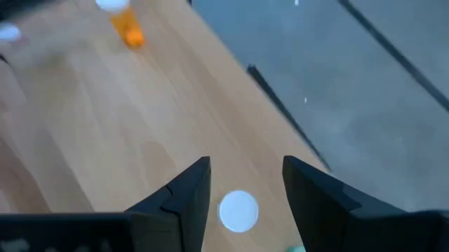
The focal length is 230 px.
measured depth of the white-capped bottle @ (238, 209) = 0.149 m
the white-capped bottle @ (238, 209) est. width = 0.026 m
